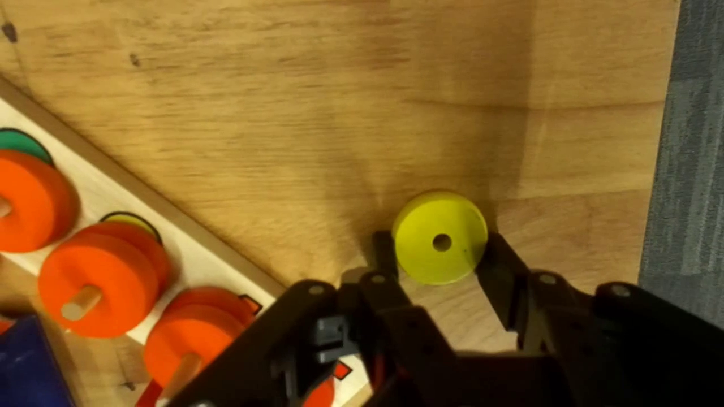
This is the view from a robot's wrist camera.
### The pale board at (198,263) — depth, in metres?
0.161 m

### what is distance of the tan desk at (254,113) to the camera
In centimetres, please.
15.2 cm

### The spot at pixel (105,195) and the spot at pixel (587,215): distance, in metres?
0.184 m

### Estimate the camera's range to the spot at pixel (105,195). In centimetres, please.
15.1 cm

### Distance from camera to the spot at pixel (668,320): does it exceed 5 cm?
Yes

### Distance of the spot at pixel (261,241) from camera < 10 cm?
No

